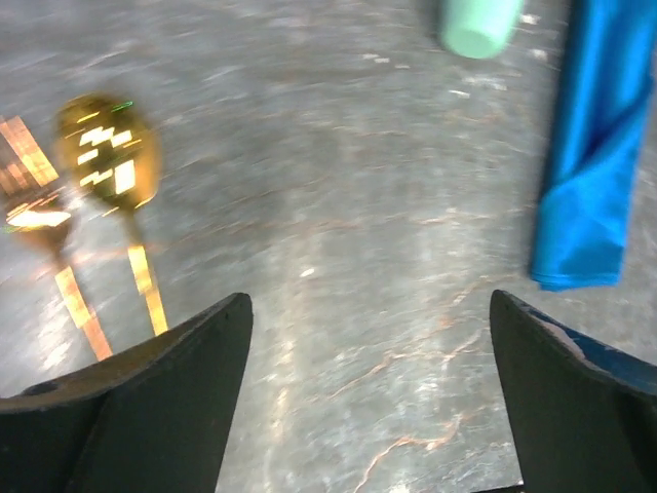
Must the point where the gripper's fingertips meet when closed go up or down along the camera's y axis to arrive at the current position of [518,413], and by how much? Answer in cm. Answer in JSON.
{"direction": "down", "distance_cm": 2.6}

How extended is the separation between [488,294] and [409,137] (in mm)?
127

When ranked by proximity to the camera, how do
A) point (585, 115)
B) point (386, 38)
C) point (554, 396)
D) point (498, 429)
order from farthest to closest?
point (498, 429)
point (585, 115)
point (386, 38)
point (554, 396)

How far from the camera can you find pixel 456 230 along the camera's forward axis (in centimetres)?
29.4

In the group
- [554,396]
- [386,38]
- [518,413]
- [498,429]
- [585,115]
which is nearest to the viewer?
[554,396]

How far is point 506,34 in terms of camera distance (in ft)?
0.80

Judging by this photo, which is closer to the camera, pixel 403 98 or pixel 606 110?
pixel 403 98

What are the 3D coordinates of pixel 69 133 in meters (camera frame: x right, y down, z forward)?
(-0.114, -0.050, 0.208)

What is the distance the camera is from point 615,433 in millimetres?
68

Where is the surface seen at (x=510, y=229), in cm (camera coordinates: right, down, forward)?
(13.2, -1.2, 30.9)

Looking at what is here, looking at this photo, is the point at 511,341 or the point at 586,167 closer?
the point at 511,341

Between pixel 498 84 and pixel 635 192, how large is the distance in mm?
170

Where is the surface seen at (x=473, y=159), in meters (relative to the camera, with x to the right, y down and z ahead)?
(0.098, -0.058, 0.290)

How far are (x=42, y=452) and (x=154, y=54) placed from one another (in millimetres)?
206

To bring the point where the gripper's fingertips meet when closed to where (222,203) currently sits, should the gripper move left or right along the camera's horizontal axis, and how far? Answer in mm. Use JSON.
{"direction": "left", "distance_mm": 69}

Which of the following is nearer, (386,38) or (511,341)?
(511,341)

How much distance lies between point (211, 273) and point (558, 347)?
0.19m

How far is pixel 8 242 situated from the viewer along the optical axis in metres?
0.21

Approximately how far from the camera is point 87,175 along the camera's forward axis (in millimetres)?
209

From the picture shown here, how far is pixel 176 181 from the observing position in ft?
0.77

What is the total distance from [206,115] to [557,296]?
28.4 cm

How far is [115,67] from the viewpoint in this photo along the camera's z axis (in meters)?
0.22

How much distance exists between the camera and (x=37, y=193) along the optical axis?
0.21 meters

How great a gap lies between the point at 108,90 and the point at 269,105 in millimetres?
75

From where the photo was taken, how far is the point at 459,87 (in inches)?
10.99

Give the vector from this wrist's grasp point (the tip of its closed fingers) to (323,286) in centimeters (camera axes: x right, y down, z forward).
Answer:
(-1.6, 0.5, 11.9)

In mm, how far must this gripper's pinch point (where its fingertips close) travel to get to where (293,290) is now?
118
